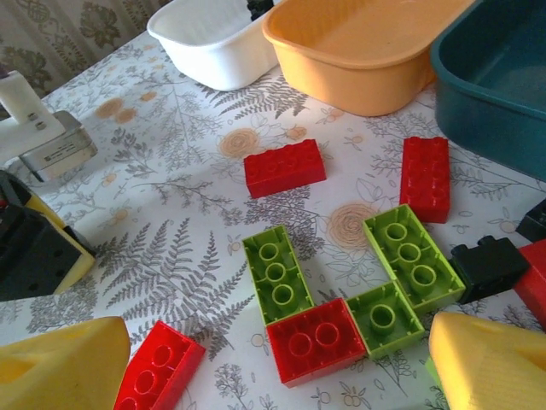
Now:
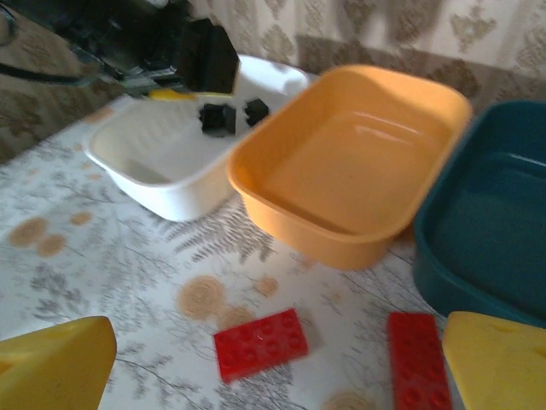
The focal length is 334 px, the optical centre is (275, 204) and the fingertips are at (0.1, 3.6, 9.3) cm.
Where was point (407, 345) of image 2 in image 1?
[417, 160]
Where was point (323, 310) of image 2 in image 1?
[344, 148]
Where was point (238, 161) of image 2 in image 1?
[274, 18]
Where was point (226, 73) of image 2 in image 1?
out of view
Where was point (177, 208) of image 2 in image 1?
[221, 73]
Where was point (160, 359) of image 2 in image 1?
[203, 183]
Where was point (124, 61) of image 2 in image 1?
out of view
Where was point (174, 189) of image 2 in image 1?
[216, 47]
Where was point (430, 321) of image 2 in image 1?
[443, 143]
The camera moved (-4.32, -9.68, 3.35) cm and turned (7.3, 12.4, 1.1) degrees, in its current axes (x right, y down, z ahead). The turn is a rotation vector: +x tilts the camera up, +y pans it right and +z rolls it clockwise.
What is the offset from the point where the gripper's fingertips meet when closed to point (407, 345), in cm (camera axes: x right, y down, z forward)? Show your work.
Match in image 1: (417, 160)
Lens distortion: small
Corrected for the turn = (417, 160) rotated by (-7.3, -12.4, -1.1) degrees = (336, 203)
Parallax in y = 203 − 345 = -142 px
Pixels from centre = 203 − 204 = -1 px
Depth = (focal length × move down − pixels from centre × move ahead) ÷ parallax = (334 × (-9.68) − (-1) × 3.35) ÷ (-142) = (-3233.12 − (-3.35)) ÷ (-142) = -3229.77 ÷ (-142) = 22.7 cm
Right of the camera ≈ 9.1 cm
Down from the camera ≈ 9.7 cm
Offset = (right, down, depth) − fingertips = (9.1, 9.7, 22.7) − (0.1, 3.6, 9.3) = (9.0, 6.1, 13.4) cm
Between the fingers? no
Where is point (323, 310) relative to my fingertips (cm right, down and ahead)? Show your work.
Match in image 1: (344, 148)
Lens distortion: small
Corrected for the turn = (344, 148) rotated by (-7.3, -12.4, -1.1) degrees = (270, 191)
Parallax in y = 191 − 310 = -119 px
Pixels from centre = 191 − 204 = -13 px
Depth = (focal length × move down − pixels from centre × move ahead) ÷ parallax = (334 × (-9.68) − (-13) × 3.35) ÷ (-119) = (-3233.12 − (-43.55)) ÷ (-119) = -3189.57 ÷ (-119) = 26.8 cm
Right of the camera = (x − centre x) × depth ÷ focal length = (323 − 275) × 26.8 ÷ 334 = 3.9 cm
Down from the camera = (y − centre y) × depth ÷ focal length = (310 − 204) × 26.8 ÷ 334 = 8.5 cm
Offset = (right, down, depth) − fingertips = (3.9, 8.5, 26.8) − (0.1, 3.6, 9.3) = (3.8, 4.9, 17.5) cm
Between the fingers? no
